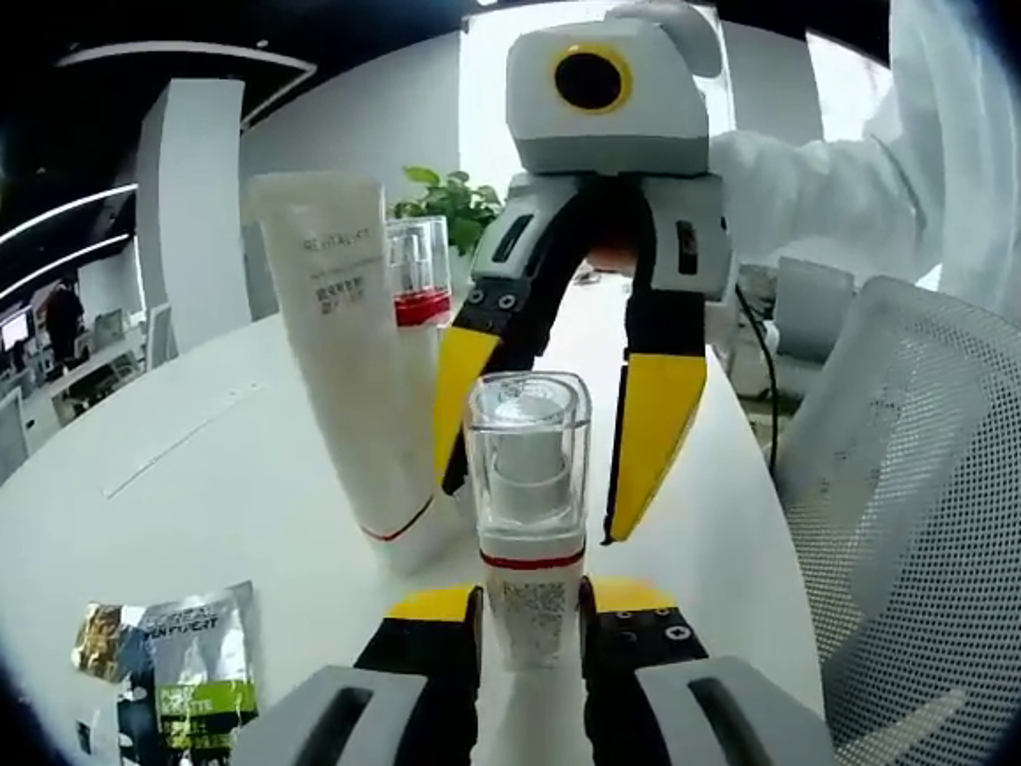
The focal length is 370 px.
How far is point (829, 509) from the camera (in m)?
0.177
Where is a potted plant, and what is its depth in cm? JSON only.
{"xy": [443, 198], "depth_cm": 79.9}
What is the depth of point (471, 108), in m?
1.892
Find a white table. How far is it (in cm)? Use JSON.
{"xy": [223, 459], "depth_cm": 26.0}
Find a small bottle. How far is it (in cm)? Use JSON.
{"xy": [528, 495], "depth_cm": 7.9}
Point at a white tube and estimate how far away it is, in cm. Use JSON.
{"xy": [355, 371], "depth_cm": 12.4}
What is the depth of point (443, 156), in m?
2.049
